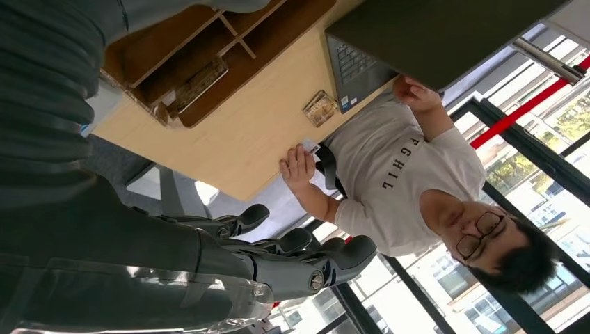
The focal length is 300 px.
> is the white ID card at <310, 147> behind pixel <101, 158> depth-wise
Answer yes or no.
no
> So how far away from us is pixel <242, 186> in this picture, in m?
The camera is 0.724 m from pixel <242, 186>.
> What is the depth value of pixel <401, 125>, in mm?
1003 mm or so.
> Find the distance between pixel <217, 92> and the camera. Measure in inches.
I'd say 11.6 in.
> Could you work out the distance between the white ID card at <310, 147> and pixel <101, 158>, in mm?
1082 mm or so.
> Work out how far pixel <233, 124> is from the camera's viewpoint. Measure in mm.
Approximately 539 mm.
